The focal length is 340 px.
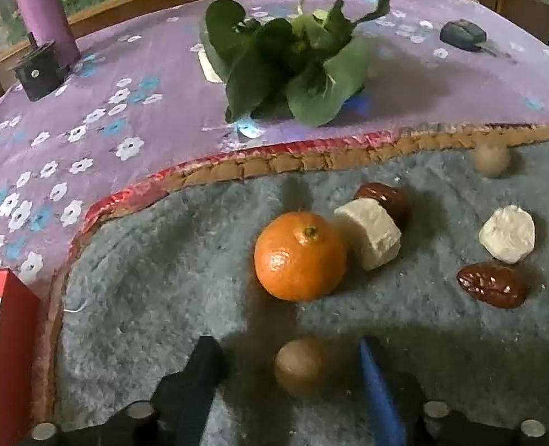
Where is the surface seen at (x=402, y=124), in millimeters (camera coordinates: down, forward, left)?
(-63, 199, -79)

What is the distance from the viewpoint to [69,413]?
0.104m

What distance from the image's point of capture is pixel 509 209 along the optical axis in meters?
0.133

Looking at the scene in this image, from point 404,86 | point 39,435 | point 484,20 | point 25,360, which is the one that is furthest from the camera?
point 484,20

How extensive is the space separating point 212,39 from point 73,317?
16.4 centimetres

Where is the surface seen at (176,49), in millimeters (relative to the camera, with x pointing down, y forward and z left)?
(-202, 351, 114)

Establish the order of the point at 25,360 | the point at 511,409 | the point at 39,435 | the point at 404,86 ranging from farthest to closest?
the point at 404,86, the point at 25,360, the point at 511,409, the point at 39,435

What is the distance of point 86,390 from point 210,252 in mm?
81

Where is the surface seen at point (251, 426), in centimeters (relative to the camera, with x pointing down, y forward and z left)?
(6.6, 9.8, 0.8)

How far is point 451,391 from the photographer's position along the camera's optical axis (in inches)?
4.00

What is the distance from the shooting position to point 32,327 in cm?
13.4

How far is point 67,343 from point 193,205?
87mm

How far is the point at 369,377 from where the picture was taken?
95mm

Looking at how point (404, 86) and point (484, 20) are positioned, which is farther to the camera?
point (484, 20)

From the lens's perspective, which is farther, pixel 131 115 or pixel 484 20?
pixel 484 20

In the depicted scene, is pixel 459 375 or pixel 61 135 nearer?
pixel 459 375

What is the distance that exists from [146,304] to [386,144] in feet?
0.486

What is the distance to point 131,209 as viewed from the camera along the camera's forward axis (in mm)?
167

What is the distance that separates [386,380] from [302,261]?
0.048 meters

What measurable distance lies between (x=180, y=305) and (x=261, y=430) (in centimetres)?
6.1

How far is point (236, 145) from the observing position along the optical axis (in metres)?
0.209

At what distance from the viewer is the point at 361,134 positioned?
19.0 centimetres

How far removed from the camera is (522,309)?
11.8cm
